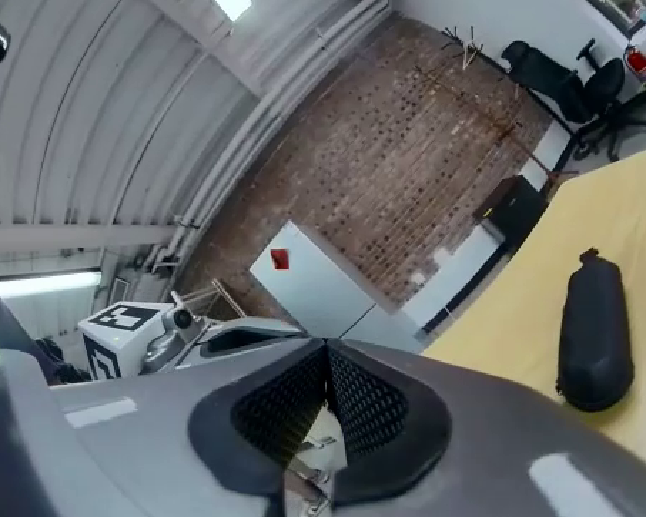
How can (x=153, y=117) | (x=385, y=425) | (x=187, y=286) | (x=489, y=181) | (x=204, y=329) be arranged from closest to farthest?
(x=385, y=425) < (x=204, y=329) < (x=153, y=117) < (x=489, y=181) < (x=187, y=286)

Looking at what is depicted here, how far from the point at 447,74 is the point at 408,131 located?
77.7 cm

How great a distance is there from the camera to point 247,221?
222.6 cm

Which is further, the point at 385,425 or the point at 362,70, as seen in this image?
the point at 362,70

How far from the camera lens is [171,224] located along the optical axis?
2294 millimetres

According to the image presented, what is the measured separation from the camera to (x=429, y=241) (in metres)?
1.780

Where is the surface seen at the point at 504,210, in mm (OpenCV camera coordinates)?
(1245, -297, 1179)

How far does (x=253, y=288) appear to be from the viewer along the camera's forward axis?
232.5 cm

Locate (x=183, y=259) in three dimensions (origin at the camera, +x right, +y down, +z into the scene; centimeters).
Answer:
(-169.4, 5.4, 236.5)

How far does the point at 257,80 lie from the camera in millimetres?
1485

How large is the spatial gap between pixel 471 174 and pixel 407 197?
638 millimetres

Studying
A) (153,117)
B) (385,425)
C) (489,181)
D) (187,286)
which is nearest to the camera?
(385,425)

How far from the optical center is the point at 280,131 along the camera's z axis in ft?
6.511

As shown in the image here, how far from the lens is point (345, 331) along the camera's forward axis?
1472 mm

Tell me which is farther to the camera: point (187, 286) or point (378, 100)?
point (187, 286)

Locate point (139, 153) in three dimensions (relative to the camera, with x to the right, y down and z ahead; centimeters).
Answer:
(-145.3, -77.3, 124.9)

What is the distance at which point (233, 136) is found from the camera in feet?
6.556

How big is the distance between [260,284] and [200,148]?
1551 mm

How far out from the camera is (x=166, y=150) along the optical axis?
153.9 centimetres

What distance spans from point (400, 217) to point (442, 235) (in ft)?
1.375

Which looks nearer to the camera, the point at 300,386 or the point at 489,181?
the point at 300,386

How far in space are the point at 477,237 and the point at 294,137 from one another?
1998mm

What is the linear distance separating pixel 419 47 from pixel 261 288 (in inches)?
121.67
